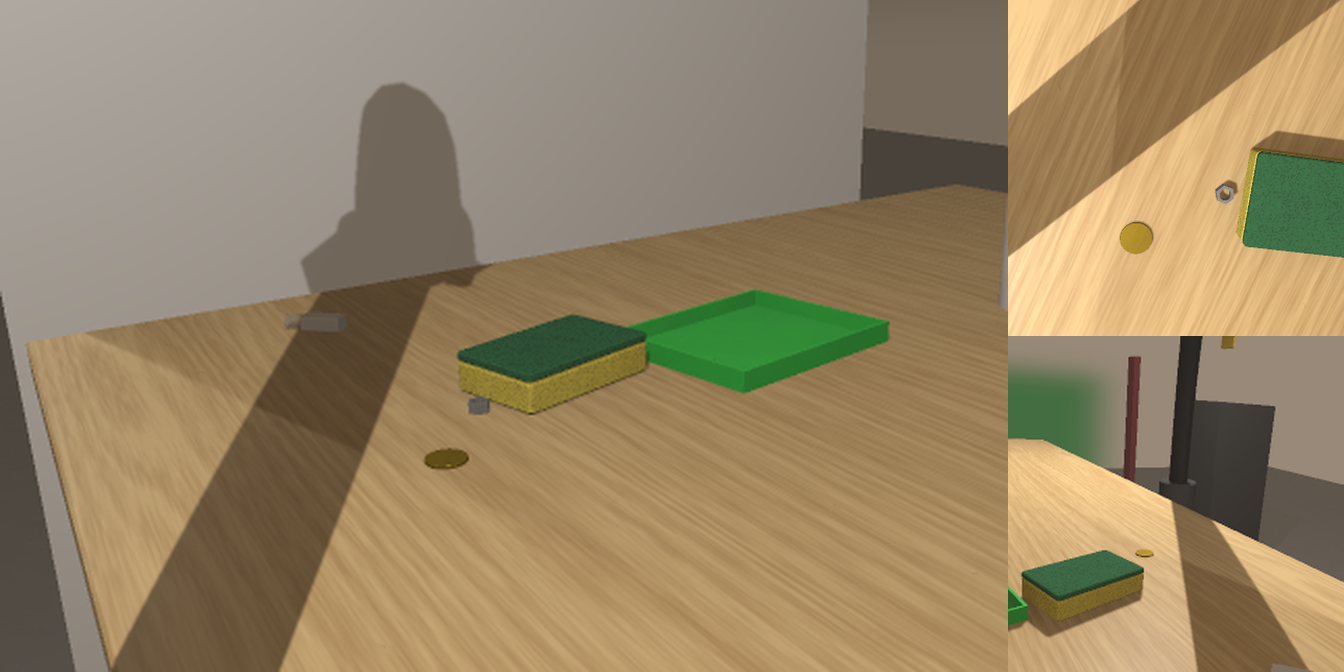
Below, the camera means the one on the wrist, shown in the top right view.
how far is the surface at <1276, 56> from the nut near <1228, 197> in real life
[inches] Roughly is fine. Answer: About 4 inches.
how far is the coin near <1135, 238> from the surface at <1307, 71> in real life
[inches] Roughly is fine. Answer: About 7 inches.
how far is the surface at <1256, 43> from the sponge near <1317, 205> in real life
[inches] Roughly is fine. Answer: About 5 inches.
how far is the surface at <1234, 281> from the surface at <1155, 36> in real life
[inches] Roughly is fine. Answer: About 8 inches.
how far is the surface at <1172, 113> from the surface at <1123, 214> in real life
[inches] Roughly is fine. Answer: About 3 inches.
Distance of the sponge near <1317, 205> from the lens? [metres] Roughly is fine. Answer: About 0.37 metres.
